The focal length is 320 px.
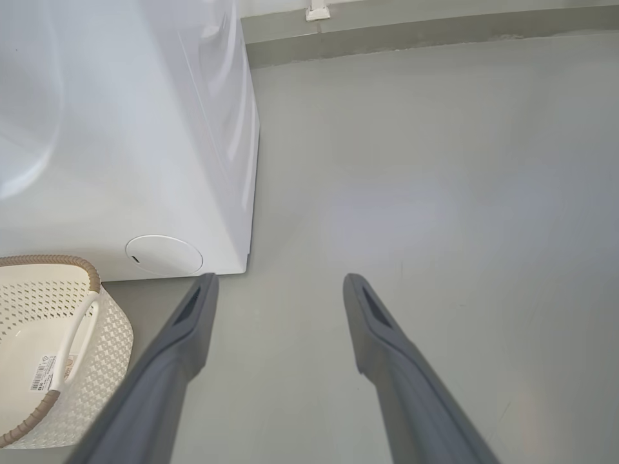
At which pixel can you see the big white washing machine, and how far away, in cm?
(115, 161), 28.9 cm

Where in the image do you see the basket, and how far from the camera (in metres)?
(12,260), 0.371 metres

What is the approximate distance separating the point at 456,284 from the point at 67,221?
51.4 centimetres

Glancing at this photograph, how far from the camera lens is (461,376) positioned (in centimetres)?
39.0

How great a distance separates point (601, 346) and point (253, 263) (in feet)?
1.49

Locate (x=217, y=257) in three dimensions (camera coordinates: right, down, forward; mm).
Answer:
(-128, 36, 429)

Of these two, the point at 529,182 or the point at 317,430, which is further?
the point at 529,182

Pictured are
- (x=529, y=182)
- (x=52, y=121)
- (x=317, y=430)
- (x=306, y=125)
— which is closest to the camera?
(x=52, y=121)

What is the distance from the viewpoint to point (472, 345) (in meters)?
0.41

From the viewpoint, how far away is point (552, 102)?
728mm

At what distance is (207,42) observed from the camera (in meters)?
0.34

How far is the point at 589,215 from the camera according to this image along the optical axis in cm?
53.1

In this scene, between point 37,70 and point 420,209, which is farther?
point 420,209

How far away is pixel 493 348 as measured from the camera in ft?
1.34

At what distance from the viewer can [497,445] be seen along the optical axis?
1.137ft

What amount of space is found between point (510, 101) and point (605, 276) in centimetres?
43.9

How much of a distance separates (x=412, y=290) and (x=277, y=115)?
0.52m

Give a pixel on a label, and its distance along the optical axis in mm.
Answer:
(41,374), 401 mm

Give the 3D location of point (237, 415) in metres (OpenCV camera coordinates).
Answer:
(-0.085, 0.218, 0.365)

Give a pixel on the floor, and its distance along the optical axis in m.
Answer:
(438, 193), 0.572 m

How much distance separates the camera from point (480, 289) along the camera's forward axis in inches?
18.07
